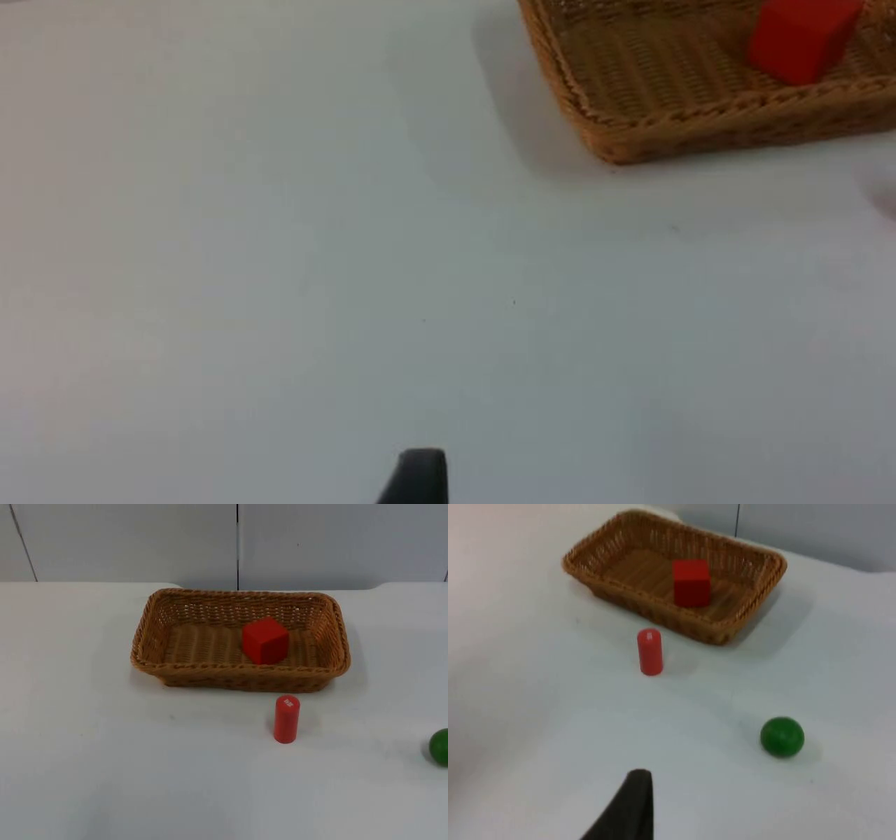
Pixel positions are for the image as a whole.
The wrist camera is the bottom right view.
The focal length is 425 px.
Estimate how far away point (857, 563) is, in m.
0.733
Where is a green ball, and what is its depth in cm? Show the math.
Pixel: (781, 736)
Opposite edges: (760, 737), (804, 737)
Span in the image = 804 − 760 = 44 px
True span ≈ 4.4 cm
Distance from the camera = focal length × true span ÷ span in the image = 425 × 4.4 ÷ 44 = 42.5 cm
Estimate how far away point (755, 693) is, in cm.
52.2
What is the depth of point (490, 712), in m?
0.508
